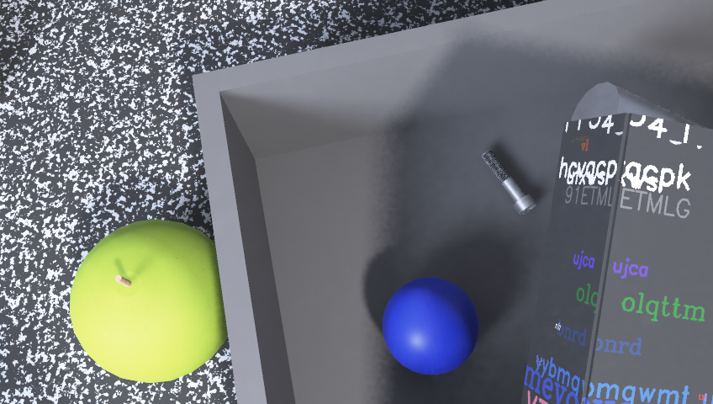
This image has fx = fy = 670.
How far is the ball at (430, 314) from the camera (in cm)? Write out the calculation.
Actual span ≈ 4.0 cm
Opposite edges: (430, 277), (430, 374)
Span in the image = 374 - 277 = 97 px
Distance from the camera = focal length · actual span / span in the image = 670 · 4.0 / 97 = 27.6 cm
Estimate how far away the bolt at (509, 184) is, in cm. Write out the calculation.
Actual span ≈ 3.5 cm
Opposite edges: (486, 152), (529, 210)
Span in the image = √((529 - 486)² + (210 - 152)²) = 72 px
Distance from the camera = focal length · actual span / span in the image = 670 · 3.5 / 72 = 32.6 cm
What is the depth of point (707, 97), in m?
0.340
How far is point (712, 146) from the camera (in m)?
0.174
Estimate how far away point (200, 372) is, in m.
0.313
